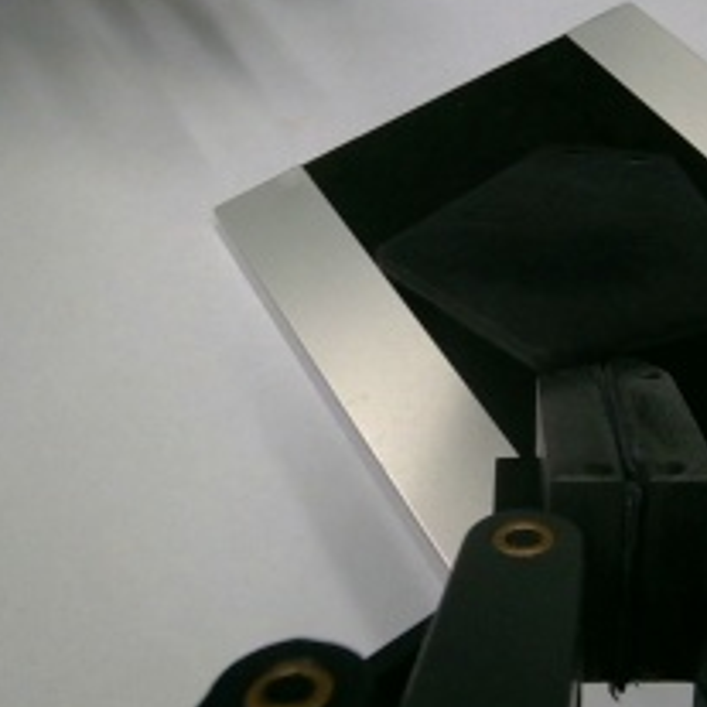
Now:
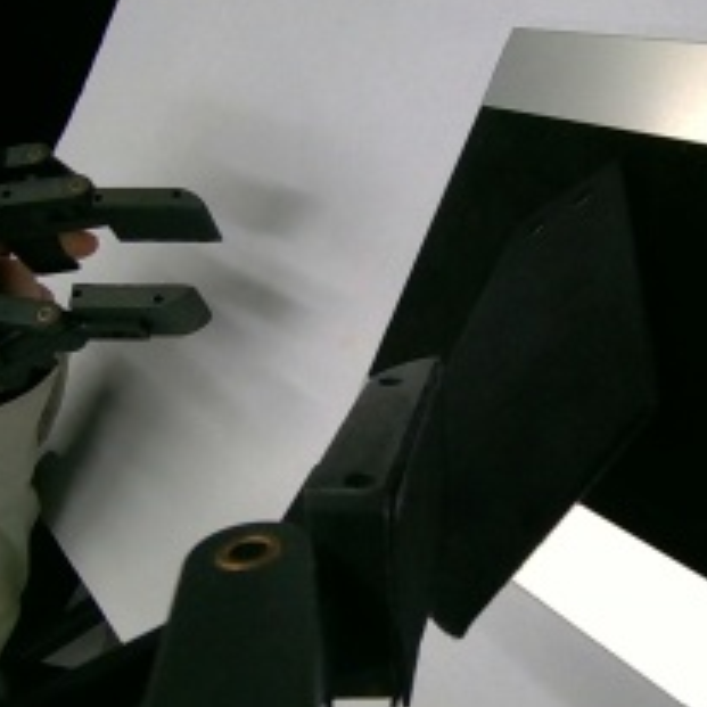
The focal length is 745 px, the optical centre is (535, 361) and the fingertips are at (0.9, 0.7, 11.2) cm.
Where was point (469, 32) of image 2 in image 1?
out of view
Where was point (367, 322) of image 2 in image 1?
[327, 122]
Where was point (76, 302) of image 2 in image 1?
out of view
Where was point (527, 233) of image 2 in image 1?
[564, 153]
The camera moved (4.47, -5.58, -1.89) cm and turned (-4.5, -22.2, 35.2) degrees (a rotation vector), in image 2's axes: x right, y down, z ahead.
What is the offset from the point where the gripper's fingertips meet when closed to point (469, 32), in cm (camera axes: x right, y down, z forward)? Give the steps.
Same point in image 1: out of view, so can't triangulate
Depth by eye ≈ 27.0 cm
Right of the camera = (x − centre x) × depth ÷ focal length = (469 − 535) × 27.0 ÷ 745 = -2.4 cm
Down from the camera = (y − centre y) × depth ÷ focal length = (32 − 361) × 27.0 ÷ 745 = -11.9 cm
From the fingertips = (right, down, depth) − fingertips = (-2.4, -11.9, 27.0) − (0.9, 0.7, 11.2) = (-3.3, -12.6, 15.8) cm
Between the fingers? no
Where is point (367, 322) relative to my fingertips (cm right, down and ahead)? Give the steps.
Same point in image 1: (327, 122)
Lens distortion: small
Without the rotation = (327, 122) rotated by (4.5, 22.2, -35.2) degrees = (490, 151)
Parallax in y = 151 − 322 = -171 px
Pixels from centre = 151 − 361 = -210 px
Depth = (focal length × move down − pixels from centre × move ahead) ÷ parallax = (745 × (-5.58) − (-210) × (-1.89)) ÷ (-171) = (-4157.1 − 396.9) ÷ (-171) = -4554 ÷ (-171) = 26.6 cm
Right of the camera = (x − centre x) × depth ÷ focal length = (367 − 535) × 26.6 ÷ 745 = -6.0 cm
Down from the camera = (y − centre y) × depth ÷ focal length = (322 − 361) × 26.6 ÷ 745 = -1.4 cm
From the fingertips = (right, down, depth) − fingertips = (-6.0, -1.4, 26.6) − (0.9, 0.7, 11.2) = (-6.9, -2.1, 15.4) cm
Between the fingers? no
